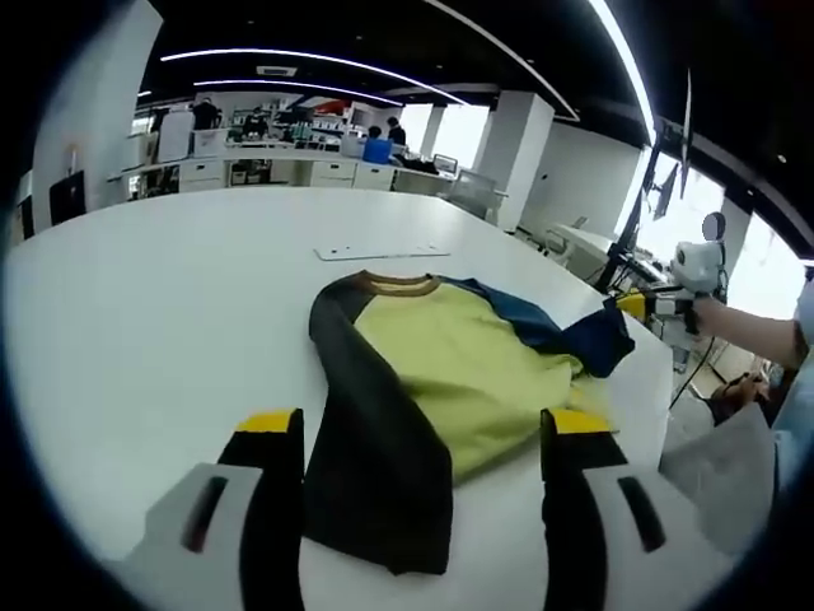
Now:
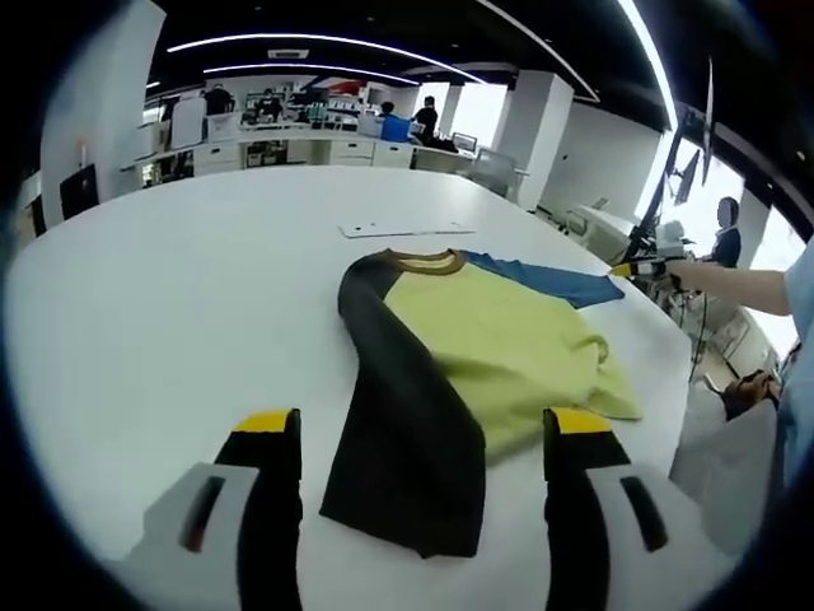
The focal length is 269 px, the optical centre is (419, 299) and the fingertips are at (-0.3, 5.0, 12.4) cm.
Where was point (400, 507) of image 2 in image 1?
[368, 523]
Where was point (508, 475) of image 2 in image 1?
[474, 495]
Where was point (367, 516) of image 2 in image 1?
[338, 532]
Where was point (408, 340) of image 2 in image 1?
[377, 363]
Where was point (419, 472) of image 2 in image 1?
[386, 490]
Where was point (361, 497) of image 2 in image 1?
[331, 513]
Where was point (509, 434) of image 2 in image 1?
[475, 454]
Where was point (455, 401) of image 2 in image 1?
[422, 422]
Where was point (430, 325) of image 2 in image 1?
[399, 347]
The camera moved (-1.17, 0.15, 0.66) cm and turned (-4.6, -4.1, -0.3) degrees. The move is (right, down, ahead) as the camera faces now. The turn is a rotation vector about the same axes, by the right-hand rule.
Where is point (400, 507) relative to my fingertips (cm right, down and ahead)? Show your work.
Same point in image 1: (368, 523)
Lens distortion: too large to triangulate
Depth ≈ 13.4 cm
Right of the camera ≈ -1.2 cm
Down from the camera ≈ 13.3 cm
From the fingertips = (right, down, depth) - fingertips = (-1.2, 13.3, 13.4) - (-0.3, 5.0, 12.4) = (-0.9, 8.3, 1.0) cm
Is that point where the fingertips would close? no
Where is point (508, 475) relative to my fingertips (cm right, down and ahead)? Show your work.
Same point in image 1: (474, 495)
Lens distortion: too large to triangulate
Depth ≈ 17.4 cm
Right of the camera ≈ 7.2 cm
Down from the camera ≈ 14.2 cm
From the fingertips = (right, down, depth) - fingertips = (7.2, 14.2, 17.4) - (-0.3, 5.0, 12.4) = (7.5, 9.2, 5.0) cm
Is that point where the fingertips would close? no
